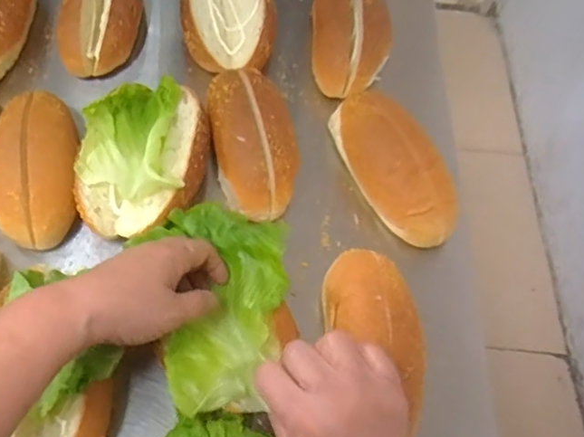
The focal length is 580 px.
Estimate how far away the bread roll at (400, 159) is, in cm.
51.6
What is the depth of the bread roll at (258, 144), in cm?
52.6
